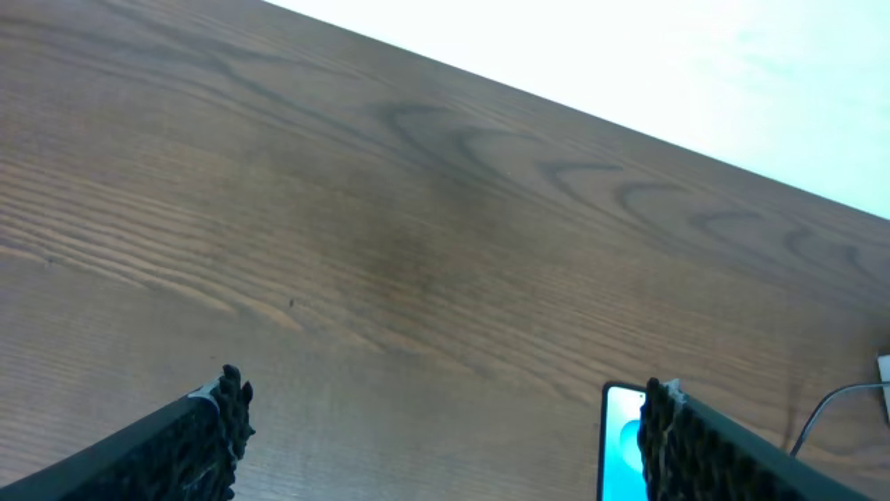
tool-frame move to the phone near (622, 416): Right: 0.167 meters, down: 0.262 meters and forward: 0.248 meters
